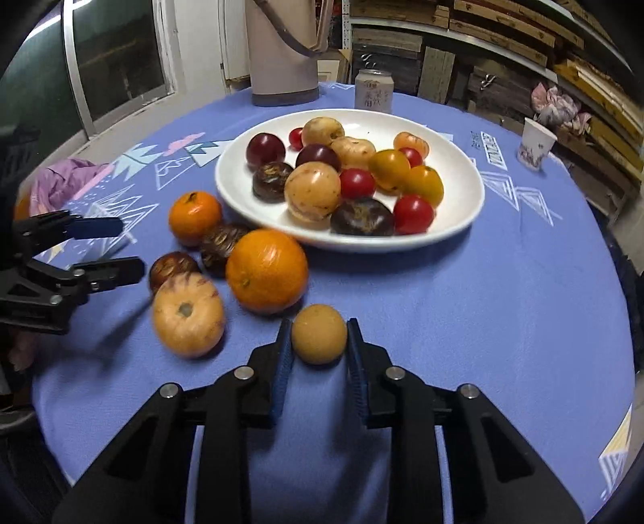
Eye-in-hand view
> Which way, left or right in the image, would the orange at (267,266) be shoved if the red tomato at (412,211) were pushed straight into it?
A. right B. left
B
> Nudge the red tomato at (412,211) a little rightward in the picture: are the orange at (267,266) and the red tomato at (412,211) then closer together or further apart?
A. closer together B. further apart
B
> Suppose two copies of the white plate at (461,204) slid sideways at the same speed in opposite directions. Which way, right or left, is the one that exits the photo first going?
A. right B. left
A
